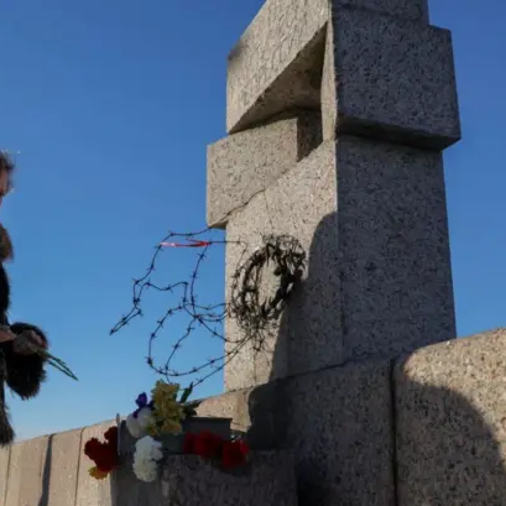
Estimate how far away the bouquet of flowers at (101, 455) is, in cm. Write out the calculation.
Endpoints: (105, 431), (105, 478)
True span ~ 18.9 cm
Span in pixels = 478 - 431 = 47 px
Focal length ~ 740 px
Distance = focal length * true span / span in pixels = 740 * 18.9 / 47 = 297.6 cm
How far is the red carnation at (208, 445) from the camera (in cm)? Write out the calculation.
Endpoints: (193, 445), (222, 445)
True span ~ 10.2 cm
Span in pixels = 222 - 193 = 29 px
Distance = focal length * true span / span in pixels = 740 * 10.2 / 29 = 260.3 cm
